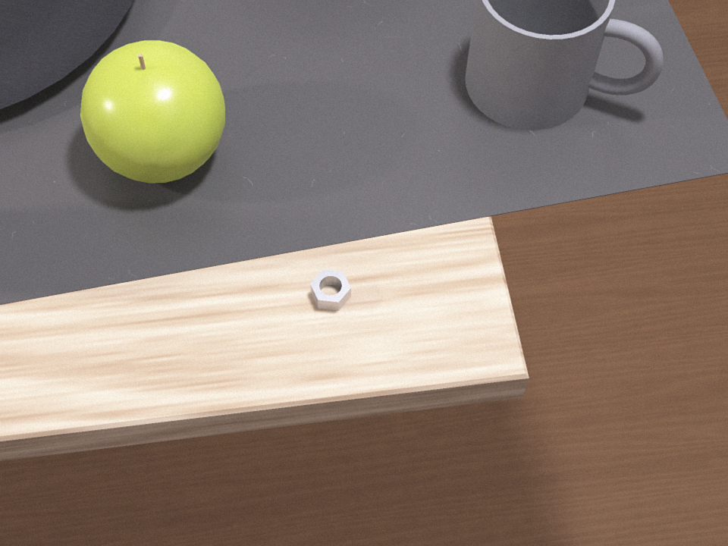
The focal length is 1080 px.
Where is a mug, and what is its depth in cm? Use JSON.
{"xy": [547, 65], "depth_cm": 60.5}
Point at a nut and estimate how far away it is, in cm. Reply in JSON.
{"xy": [327, 280], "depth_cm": 59.4}
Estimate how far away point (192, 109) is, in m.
0.581
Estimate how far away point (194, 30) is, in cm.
69.2
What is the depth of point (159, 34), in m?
0.689
